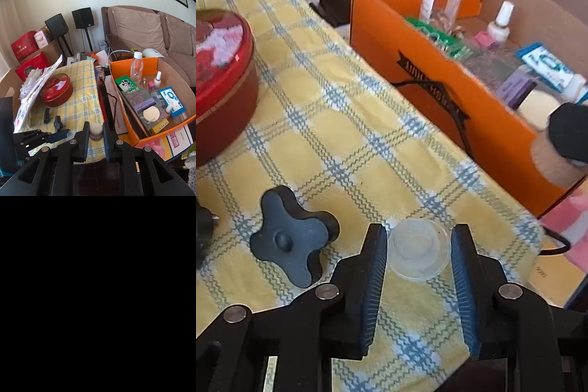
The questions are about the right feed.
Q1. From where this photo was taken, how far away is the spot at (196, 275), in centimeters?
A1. Roughly 12.5 centimeters

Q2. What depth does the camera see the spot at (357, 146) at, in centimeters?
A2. Roughly 17.1 centimeters

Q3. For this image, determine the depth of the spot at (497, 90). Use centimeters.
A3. Roughly 26.1 centimeters

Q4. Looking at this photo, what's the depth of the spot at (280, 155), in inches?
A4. Roughly 6.4 inches

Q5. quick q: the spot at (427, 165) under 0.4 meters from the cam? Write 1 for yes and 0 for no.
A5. 1

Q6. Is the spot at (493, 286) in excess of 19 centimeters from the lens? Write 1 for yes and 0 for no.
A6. 0

